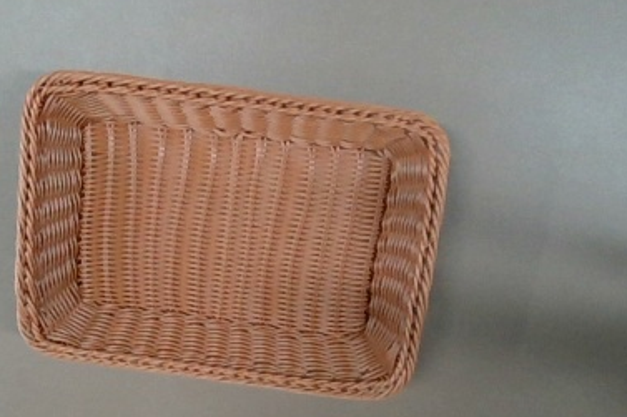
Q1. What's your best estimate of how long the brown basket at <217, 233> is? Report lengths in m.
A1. roughly 0.345 m

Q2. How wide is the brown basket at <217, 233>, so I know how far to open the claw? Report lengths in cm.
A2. roughly 24.3 cm

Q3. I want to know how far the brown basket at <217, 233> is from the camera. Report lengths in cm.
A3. roughly 59.1 cm

